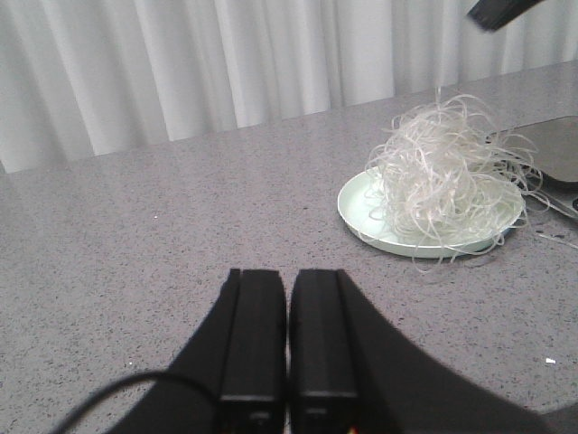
| camera proximity the vermicelli located at x=447, y=176 vs the spot at x=276, y=352 | The spot at x=276, y=352. |
| deeper of the spot at x=100, y=139 and the spot at x=187, y=189 | The spot at x=100, y=139. |
| more distant of the spot at x=117, y=93 / the spot at x=119, y=225 | The spot at x=117, y=93. |
